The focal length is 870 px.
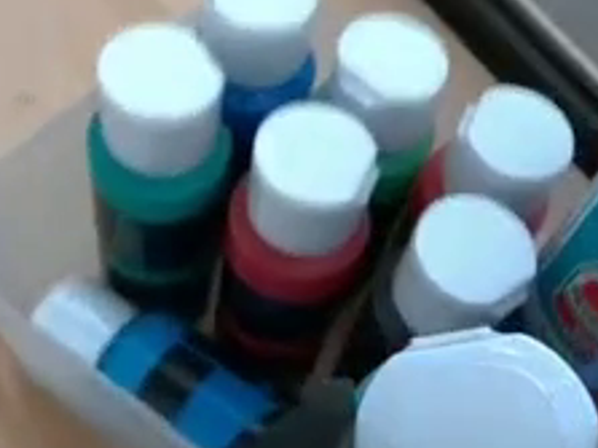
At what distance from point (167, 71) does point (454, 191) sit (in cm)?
7.0

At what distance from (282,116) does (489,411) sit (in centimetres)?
11.1

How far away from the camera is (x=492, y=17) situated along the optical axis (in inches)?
13.47

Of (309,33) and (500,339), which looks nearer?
(500,339)

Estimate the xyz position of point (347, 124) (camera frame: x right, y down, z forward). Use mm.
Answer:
(11, -21, 192)

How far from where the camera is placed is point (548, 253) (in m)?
0.200

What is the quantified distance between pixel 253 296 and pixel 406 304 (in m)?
0.040

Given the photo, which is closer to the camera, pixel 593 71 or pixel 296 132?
pixel 296 132

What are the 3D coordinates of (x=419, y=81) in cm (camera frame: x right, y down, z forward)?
(2.8, -3.3, 20.2)

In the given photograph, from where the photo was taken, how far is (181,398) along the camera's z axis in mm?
217

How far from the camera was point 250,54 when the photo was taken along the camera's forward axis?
207 mm

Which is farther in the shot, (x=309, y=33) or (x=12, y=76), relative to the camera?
(x=12, y=76)

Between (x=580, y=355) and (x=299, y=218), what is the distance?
0.230 feet

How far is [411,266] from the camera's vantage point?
18.3 cm

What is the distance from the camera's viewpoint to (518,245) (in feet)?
0.599

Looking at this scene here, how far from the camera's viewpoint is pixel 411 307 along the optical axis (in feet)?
0.618

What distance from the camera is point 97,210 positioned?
0.218m
